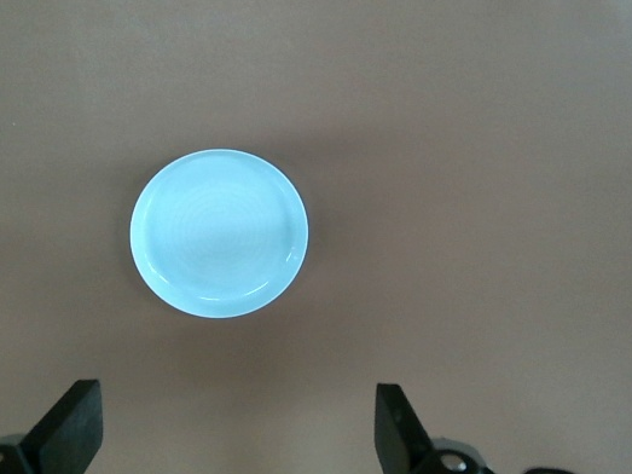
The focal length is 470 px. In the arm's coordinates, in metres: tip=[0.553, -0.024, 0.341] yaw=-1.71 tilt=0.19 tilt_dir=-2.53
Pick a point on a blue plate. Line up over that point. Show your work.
Blue plate: at (218, 221)
Going straight down, the gripper lands at: (217, 200)
Offset right in the image ≈ 0.000 m
Offset up in the image ≈ -0.023 m
Image right, in the arm's axes = (cos(yaw), sin(yaw)) = (cos(-1.71), sin(-1.71)) = (-0.139, -0.990)
Image up, in the arm's axes = (-sin(yaw), cos(yaw)) = (0.990, -0.139)
Move = offset right * image right + offset up * image up = 0.000 * (-0.139, -0.990) + (-0.023) * (0.990, -0.139) = (-0.023, 0.003) m
Goal = tip + move = (0.553, -0.024) + (-0.023, 0.003) = (0.530, -0.021) m
Length of the move = sqrt((-0.023)^2 + 0.003^2) = 0.023 m
Lined up before the move (within 0.02 m)? 0.023 >= 0.02, so no
